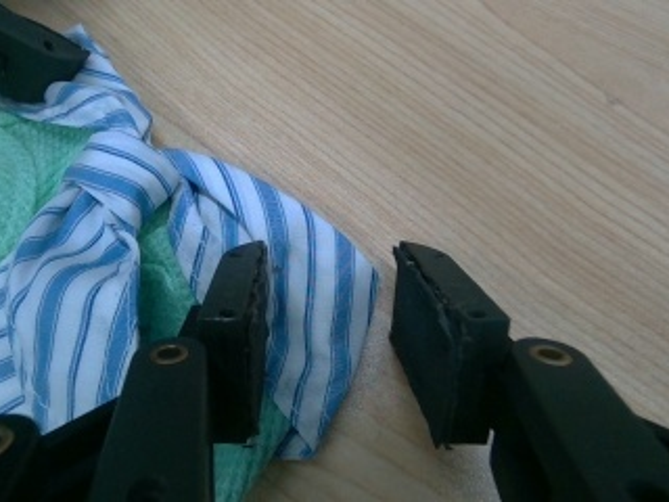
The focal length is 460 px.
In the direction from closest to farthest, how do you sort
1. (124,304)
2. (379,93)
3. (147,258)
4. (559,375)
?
(559,375) < (124,304) < (147,258) < (379,93)

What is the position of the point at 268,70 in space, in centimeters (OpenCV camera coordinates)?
(-2.0, -5.5, 13.7)

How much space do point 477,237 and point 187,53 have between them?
0.104 metres

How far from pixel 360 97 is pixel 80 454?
4.46 inches

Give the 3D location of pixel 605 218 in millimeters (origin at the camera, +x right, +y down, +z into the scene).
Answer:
(69, -8, 122)

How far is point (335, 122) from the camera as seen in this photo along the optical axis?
131 millimetres

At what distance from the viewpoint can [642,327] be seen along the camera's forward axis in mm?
113

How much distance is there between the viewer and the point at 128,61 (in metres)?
0.139

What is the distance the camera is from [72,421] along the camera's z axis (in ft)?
0.192

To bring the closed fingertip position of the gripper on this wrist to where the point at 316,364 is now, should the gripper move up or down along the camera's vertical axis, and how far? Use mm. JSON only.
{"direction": "down", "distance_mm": 19}

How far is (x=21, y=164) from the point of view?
11.5 cm

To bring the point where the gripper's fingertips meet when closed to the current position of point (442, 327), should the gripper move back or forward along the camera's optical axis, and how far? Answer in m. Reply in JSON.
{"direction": "back", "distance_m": 0.039}

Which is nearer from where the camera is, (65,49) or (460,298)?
(460,298)

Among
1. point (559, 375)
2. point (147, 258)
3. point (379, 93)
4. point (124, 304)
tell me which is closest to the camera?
point (559, 375)

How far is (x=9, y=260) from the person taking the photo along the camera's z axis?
101 millimetres

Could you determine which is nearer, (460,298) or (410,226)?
(460,298)

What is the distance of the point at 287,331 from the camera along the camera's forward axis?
0.315 feet

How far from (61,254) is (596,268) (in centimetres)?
12.9

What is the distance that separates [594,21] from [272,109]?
100mm

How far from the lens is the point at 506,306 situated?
0.376 ft

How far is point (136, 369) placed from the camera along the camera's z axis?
6.1cm

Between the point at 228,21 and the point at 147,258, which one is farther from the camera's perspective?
the point at 228,21

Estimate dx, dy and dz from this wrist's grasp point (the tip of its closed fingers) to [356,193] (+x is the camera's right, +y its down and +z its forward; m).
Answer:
(0.008, -0.022, 0.011)

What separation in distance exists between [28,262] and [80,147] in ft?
0.117

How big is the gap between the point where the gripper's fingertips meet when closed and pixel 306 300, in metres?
0.018

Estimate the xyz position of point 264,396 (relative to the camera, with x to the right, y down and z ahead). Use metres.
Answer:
(-0.014, 0.029, 0.090)

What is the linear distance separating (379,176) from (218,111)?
5.2 cm
